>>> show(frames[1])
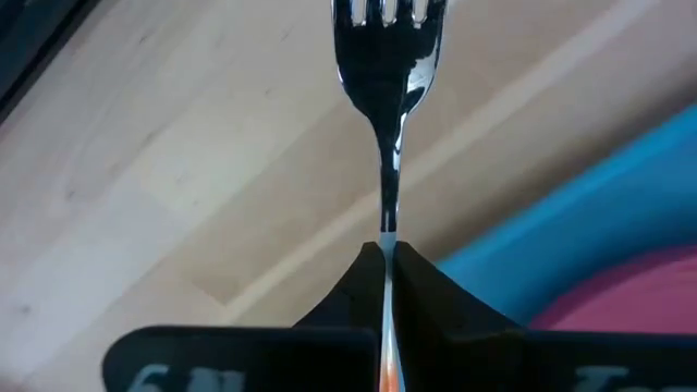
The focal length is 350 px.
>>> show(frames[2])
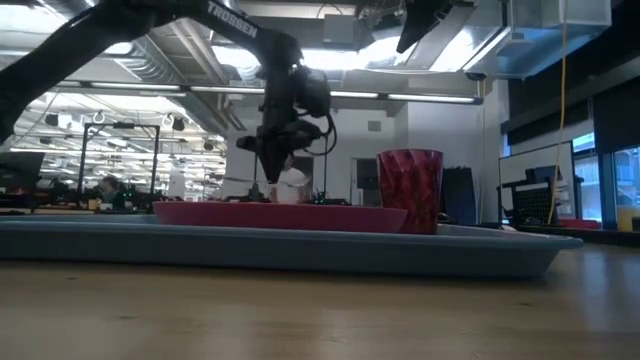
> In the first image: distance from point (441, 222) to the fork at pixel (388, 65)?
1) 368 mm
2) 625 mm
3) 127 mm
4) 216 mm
3
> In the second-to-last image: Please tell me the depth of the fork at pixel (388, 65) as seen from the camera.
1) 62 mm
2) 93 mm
2
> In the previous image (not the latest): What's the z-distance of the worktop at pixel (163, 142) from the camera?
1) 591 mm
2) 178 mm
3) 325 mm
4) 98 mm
2
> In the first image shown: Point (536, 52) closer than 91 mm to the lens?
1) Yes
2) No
2
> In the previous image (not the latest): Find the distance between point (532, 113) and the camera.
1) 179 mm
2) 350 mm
1
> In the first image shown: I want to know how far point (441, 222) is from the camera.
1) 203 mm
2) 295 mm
1
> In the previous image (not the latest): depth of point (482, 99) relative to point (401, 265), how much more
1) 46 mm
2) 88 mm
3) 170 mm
2
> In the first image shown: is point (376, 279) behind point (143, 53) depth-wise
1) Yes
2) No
2
